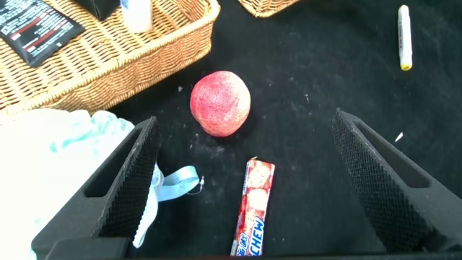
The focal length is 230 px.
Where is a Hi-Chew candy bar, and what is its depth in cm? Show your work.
Location: (255, 209)
Edge pixels: (240, 206), (266, 211)
Apparent size = sqrt((266 - 240)^2 + (211 - 206)^2) = 26 px
True size ≈ 2.8 cm
Distance = focal length * true size / apparent size = 230 * 2.8 / 26 = 24.8 cm
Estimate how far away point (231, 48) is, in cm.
34.2
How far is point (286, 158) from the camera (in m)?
0.292
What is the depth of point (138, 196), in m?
0.091
